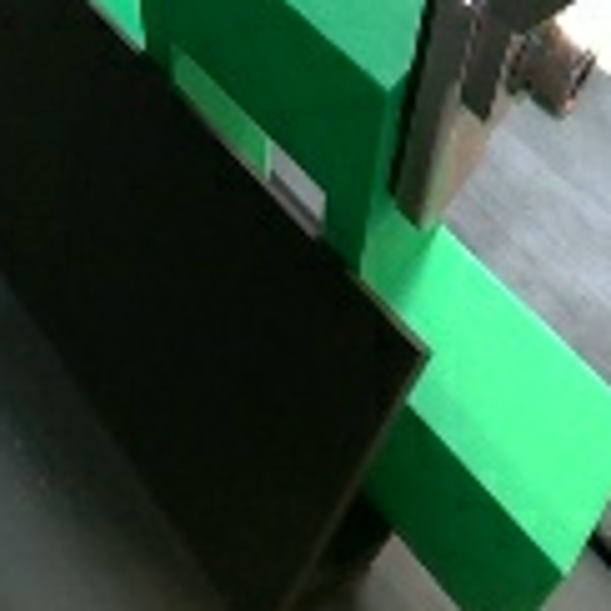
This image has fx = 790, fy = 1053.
Query: what is distance of the point at (262, 438) to the camera
Report lengths in cm.
Result: 14.2 centimetres
Query: is the fixture at (137, 302) further away than 30 centimetres from cam
Answer yes or no.
Result: no
Query: Depth reading at the point at (458, 272), in cm?
Result: 17.1 centimetres
Query: Camera-wise, the point at (563, 468) or the point at (378, 568), which is closer?
Result: the point at (563, 468)
Query: Say which is more distant from the camera: the point at (147, 553) or the point at (538, 27).
Result: the point at (147, 553)
